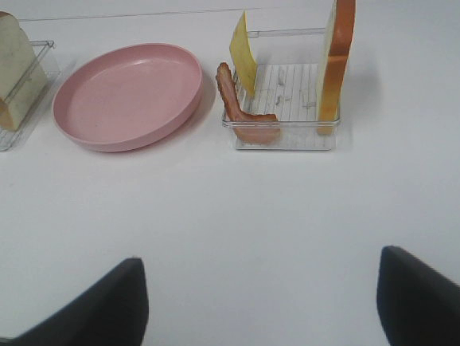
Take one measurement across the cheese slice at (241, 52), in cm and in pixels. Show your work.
Physical size ≈ 9.2 cm
Edges: (236, 26), (252, 97)
Apparent size = sqrt((252 - 236)^2 + (97 - 26)^2) = 73 px
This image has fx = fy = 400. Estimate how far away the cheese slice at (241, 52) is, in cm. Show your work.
Distance = focal length * physical size / apparent size = 400 * 9.2 / 73 = 50.4 cm
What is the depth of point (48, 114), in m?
0.57
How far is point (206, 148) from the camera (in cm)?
49.3
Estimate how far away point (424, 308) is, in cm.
9.2
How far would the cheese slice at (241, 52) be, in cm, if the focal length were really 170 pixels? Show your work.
Distance = focal length * physical size / apparent size = 170 * 9.2 / 73 = 21.4 cm
